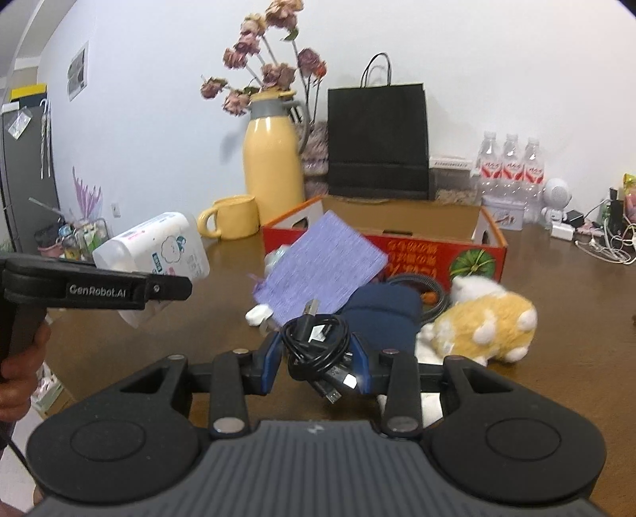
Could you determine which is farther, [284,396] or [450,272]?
[450,272]

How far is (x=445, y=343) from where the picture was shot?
0.21m

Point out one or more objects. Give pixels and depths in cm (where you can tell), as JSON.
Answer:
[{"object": "purple cloth pouch", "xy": [318, 267], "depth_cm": 34.1}, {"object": "open red cardboard box", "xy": [398, 239], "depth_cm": 34.3}, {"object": "coiled black USB cable", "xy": [318, 341]}, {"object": "yellow-white plush toy", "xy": [485, 321], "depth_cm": 20.1}]

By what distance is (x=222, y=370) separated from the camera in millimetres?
82

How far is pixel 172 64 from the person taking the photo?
35.84 inches

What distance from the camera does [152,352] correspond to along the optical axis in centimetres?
27.8

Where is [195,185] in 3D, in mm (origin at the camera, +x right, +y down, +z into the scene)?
(-485, -322, 1090)

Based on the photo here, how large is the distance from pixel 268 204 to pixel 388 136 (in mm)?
327

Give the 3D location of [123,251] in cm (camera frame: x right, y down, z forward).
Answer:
(-13.2, -1.0, 17.2)

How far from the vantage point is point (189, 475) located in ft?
0.13

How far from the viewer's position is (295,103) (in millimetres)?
587

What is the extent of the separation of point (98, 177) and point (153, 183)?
25.48 inches

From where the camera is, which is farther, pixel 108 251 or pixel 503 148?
pixel 503 148

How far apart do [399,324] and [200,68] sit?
1.14m

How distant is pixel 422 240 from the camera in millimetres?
331

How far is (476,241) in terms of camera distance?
479 mm

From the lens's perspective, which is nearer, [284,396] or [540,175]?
[284,396]

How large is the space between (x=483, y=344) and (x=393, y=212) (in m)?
0.39
